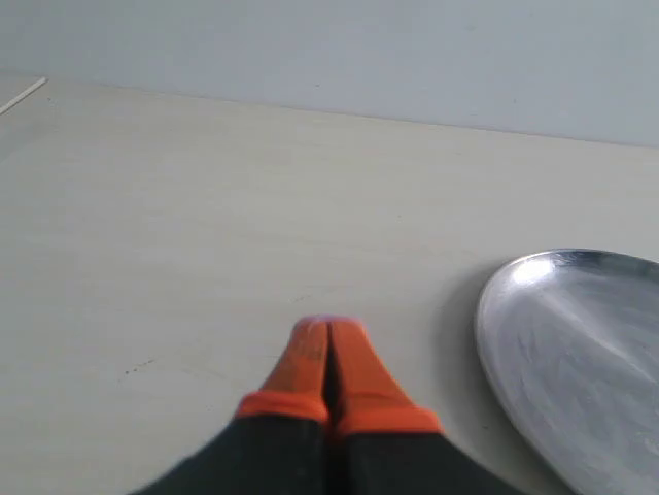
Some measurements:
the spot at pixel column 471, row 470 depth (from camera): 7 cm.
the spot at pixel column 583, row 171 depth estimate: 60 cm.
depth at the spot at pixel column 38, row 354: 32 cm.
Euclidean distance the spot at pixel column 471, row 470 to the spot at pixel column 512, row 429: 27 cm.
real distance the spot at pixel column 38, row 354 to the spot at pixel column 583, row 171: 57 cm.
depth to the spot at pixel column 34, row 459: 26 cm.
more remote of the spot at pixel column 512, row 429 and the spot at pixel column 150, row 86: The spot at pixel column 150, row 86.
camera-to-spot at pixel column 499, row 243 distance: 46 cm.
